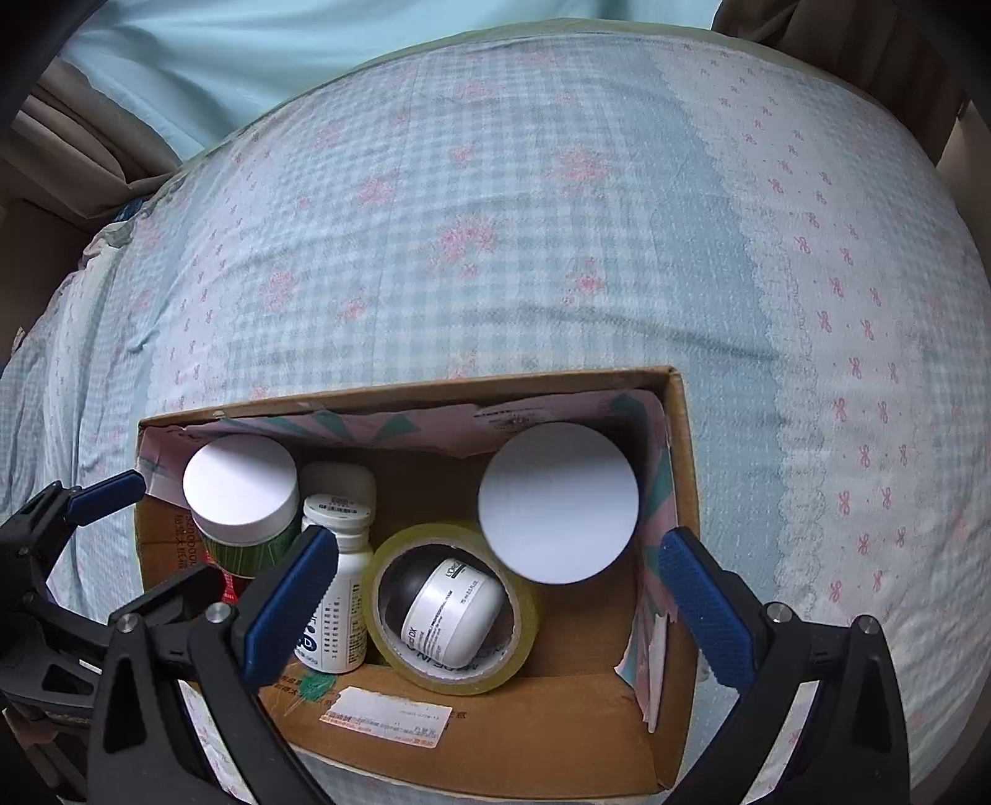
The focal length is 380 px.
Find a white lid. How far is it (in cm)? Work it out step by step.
Location: (558, 496)
Endpoints: (487, 541), (629, 465)
Size in pixels = sqrt((629 - 487)^2 + (541 - 465)^2) = 161 px
True size ≈ 7.1 cm
Distance from the camera = focal length * true size / size in pixels = 380 * 7.1 / 161 = 16.8 cm
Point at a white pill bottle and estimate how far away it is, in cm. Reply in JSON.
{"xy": [332, 644], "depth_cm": 17.5}
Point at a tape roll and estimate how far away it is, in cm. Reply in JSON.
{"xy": [500, 658], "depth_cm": 16.2}
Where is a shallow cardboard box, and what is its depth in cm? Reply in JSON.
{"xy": [562, 731], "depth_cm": 13.0}
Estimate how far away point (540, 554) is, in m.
0.162
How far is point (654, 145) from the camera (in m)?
0.222
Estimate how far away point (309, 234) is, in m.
0.279
